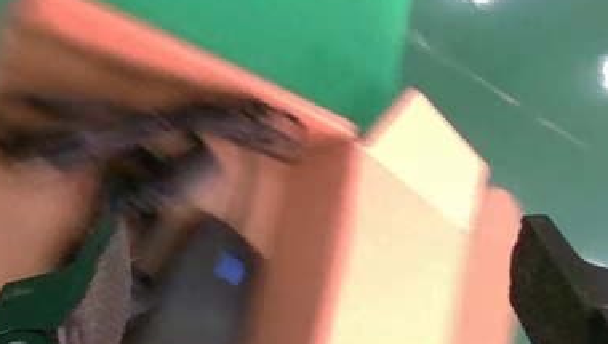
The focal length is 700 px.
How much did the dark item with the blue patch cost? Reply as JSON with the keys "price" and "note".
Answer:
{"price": null, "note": "The price can't be told from the photo."}
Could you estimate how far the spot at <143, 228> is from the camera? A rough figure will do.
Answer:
That's 345 mm.
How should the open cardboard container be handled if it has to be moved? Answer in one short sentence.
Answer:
Keep it level and support it from below so the things inside don't fall out.
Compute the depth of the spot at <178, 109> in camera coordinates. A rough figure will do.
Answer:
Looks like 355 mm.
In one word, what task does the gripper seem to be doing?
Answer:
Packing
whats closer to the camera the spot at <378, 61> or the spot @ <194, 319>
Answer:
The spot @ <194, 319> is closest.
